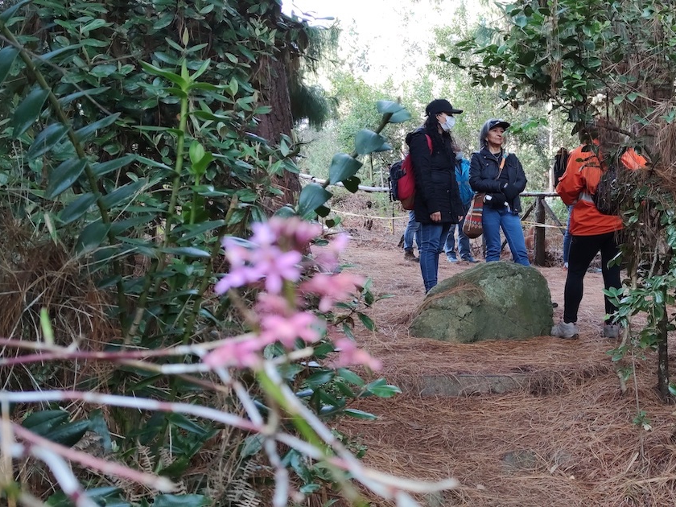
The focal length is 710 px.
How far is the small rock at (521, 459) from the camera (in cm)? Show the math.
Opposite edges: (500, 460), (538, 459)
Real size ≈ 16.4 cm
Apparent size = √((538 − 500)² + (460 − 459)²) = 38 px
Depth = focal length × real size ÷ apparent size = 710 × 16.4 ÷ 38 = 306.4 cm
